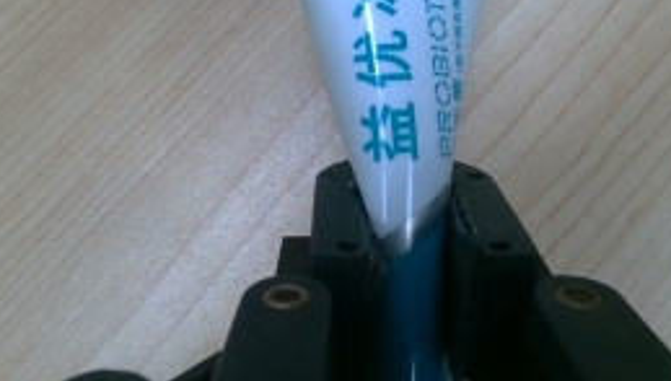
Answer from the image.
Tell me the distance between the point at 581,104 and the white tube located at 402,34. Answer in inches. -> Best guess: 2.6 in.
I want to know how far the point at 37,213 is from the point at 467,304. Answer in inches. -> Around 4.3 in, point to point.
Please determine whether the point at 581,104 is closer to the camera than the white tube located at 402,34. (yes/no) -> No.
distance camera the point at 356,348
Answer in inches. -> Estimated at 3.2 in.
